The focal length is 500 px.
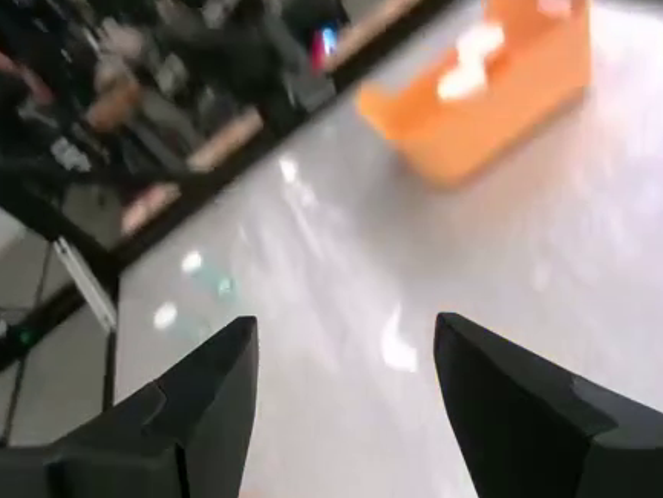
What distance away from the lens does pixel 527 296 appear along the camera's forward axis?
322 mm

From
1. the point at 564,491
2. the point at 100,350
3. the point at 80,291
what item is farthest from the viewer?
the point at 80,291

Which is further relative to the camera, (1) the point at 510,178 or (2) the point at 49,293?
(2) the point at 49,293

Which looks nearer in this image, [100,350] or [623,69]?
[623,69]

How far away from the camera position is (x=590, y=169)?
0.35 meters

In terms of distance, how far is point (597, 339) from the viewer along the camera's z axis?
0.943 ft

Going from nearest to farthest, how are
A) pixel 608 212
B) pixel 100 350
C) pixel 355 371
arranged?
pixel 608 212 < pixel 355 371 < pixel 100 350

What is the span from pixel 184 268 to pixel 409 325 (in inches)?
10.94

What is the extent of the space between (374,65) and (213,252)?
0.878 feet

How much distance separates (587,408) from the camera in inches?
2.69

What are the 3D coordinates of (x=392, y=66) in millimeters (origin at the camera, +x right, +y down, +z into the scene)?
(64, -192, 531)

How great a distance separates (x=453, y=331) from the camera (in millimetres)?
103

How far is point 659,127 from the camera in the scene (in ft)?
1.10

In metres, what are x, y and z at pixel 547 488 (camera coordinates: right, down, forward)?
(0.031, 0.034, 0.071)

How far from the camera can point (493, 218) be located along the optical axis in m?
0.37

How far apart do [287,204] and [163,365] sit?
196 mm

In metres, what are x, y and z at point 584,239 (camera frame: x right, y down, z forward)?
(0.160, -0.006, 0.322)

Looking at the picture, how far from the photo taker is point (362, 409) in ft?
1.11

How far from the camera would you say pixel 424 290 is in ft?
1.19

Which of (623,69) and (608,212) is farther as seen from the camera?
(623,69)

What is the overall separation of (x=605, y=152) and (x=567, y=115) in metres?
0.05

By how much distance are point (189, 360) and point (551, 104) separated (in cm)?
38.7

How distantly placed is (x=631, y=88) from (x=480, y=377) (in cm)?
35.7
